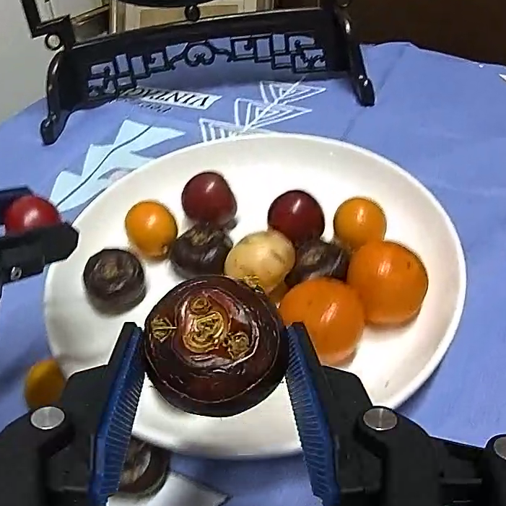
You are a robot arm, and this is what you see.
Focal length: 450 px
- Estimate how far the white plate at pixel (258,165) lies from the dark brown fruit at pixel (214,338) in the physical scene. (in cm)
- about 25.7 centimeters
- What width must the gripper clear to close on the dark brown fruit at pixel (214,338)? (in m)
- about 0.036 meters
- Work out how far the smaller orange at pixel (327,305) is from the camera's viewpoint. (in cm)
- about 20.7 centimeters
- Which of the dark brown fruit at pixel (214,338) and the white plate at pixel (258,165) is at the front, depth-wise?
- the dark brown fruit
